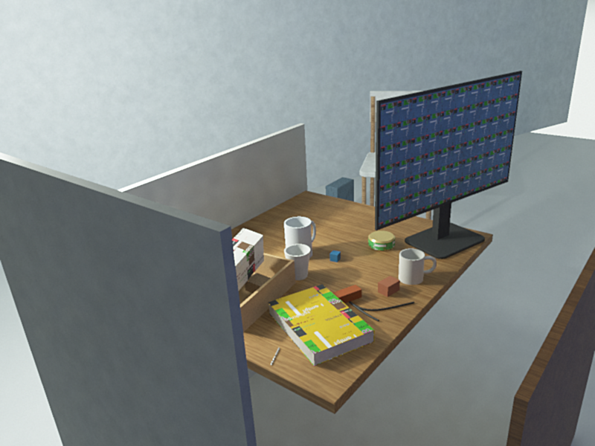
Operator: Which is the more distant of the book at [320, 324] and the can at [381, 241]?
A: the book B: the can
Robot: B: the can
Operator: Quick one: depth of the mug at [300, 233]?
A: 156 cm B: 313 cm C: 1254 cm D: 627 cm
Robot: A: 156 cm
Operator: How far does the spot at [404, 141] lie from the point of view of this shot?
A: 262 cm B: 142 cm
Robot: B: 142 cm
Operator: How much greater is the camera distance to the spot at [457, 371] than to the spot at [335, 253]?
A: 53 cm B: 27 cm
Robot: A: 53 cm
Operator: how far is it the book at [320, 324] to the spot at [404, 141]
A: 55 cm B: 104 cm C: 30 cm
Robot: A: 55 cm
